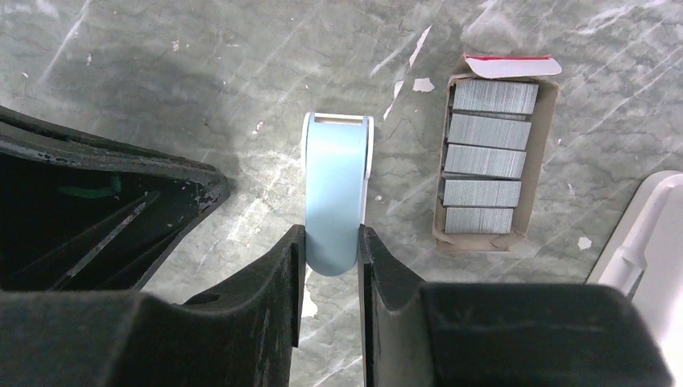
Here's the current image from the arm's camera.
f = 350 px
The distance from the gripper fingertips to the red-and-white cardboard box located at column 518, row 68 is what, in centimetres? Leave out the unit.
10
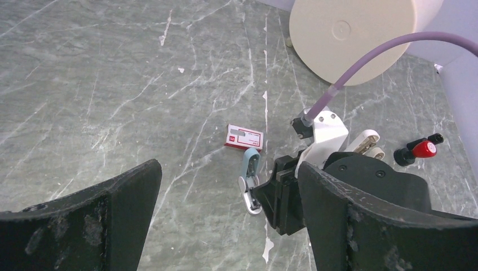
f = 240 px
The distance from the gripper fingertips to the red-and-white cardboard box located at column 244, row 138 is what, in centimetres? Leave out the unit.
29
